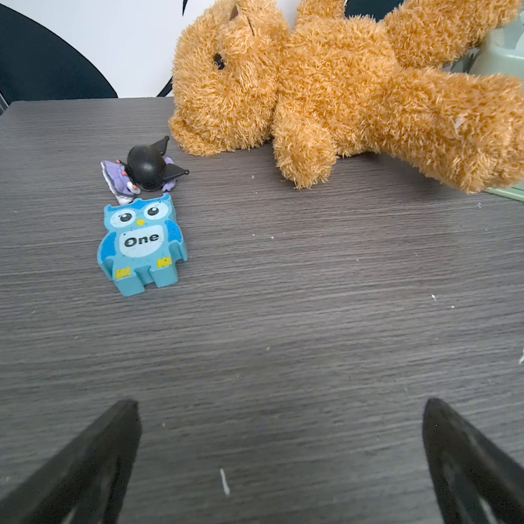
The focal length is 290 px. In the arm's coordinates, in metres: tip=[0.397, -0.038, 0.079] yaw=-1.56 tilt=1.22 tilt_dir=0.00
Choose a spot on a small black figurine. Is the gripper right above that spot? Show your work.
Small black figurine: pixel (148, 170)
Spot straight below the gripper: (271, 459)
Gap right in the image ~ -0.099 m
Gap up in the image ~ 0.175 m
Image right, in the arm's axes = (cos(yaw), sin(yaw)) = (cos(-1.56), sin(-1.56)) = (0.011, -1.000)
Image up, in the arm's axes = (-sin(yaw), cos(yaw)) = (1.000, 0.011)
Move = gap right * image right + gap up * image up = -0.099 * (0.011, -1.000) + 0.175 * (1.000, 0.011) = (0.174, 0.101) m
Goal = tip + move = (0.397, -0.038) + (0.174, 0.101) = (0.571, 0.063) m
Length of the move = sqrt(0.174**2 + 0.101**2) = 0.201 m
Lined up (within 0.02 m)? 0.201 >= 0.02, so no
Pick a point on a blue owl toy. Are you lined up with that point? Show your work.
Blue owl toy: pixel (141, 245)
Spot straight below the gripper: (271, 459)
Gap right in the image ~ -0.084 m
Gap up in the image ~ 0.104 m
Image right, in the arm's axes = (cos(yaw), sin(yaw)) = (cos(-1.56), sin(-1.56)) = (0.011, -1.000)
Image up, in the arm's axes = (-sin(yaw), cos(yaw)) = (1.000, 0.011)
Move = gap right * image right + gap up * image up = -0.084 * (0.011, -1.000) + 0.104 * (1.000, 0.011) = (0.103, 0.085) m
Goal = tip + move = (0.397, -0.038) + (0.103, 0.085) = (0.500, 0.047) m
Length of the move = sqrt(0.103**2 + 0.085**2) = 0.134 m
Lined up (within 0.02 m)? 0.134 >= 0.02, so no
